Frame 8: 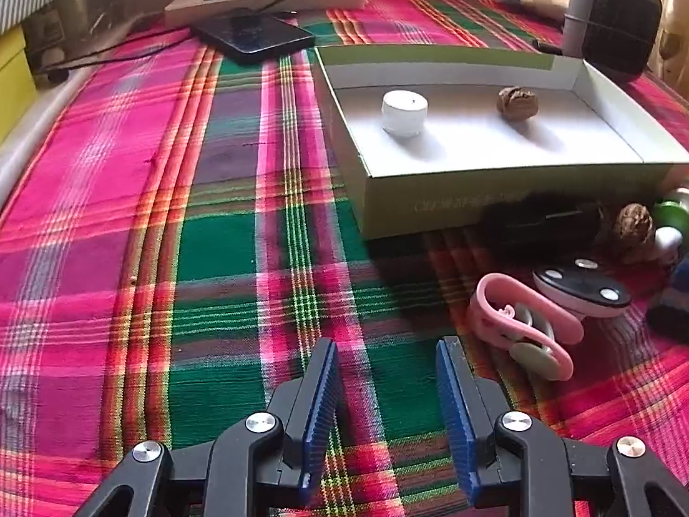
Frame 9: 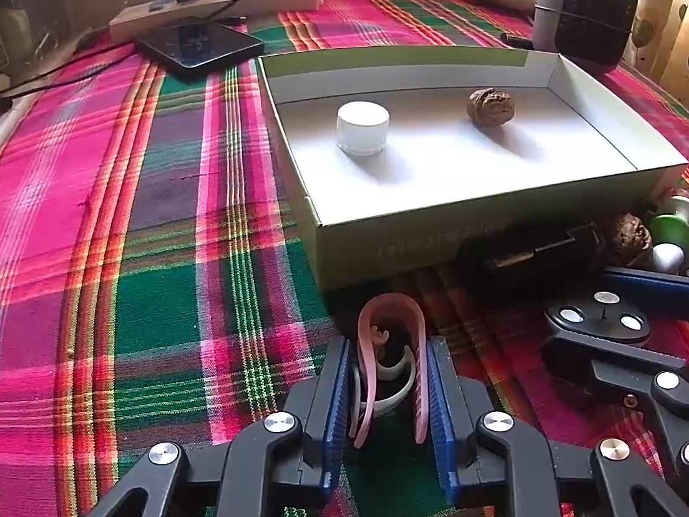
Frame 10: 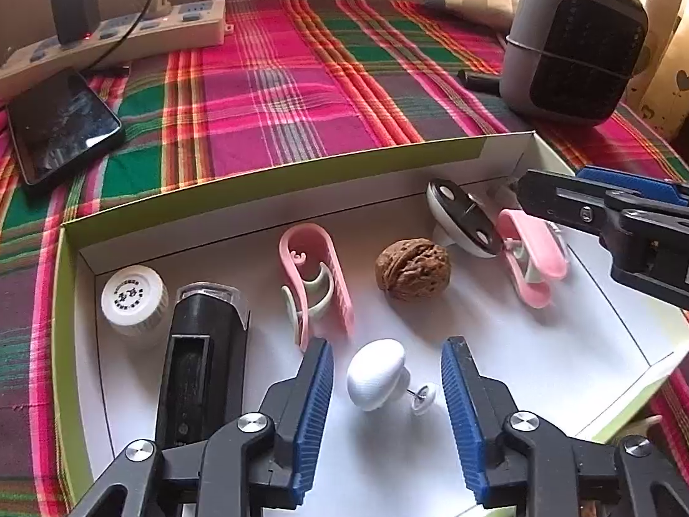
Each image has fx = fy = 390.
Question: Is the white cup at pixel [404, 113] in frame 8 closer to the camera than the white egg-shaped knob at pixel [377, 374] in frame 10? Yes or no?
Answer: No.

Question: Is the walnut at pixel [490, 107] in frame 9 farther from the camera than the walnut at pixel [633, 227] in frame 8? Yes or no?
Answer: Yes.

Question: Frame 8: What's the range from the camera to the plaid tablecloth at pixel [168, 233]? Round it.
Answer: Around 16 centimeters.

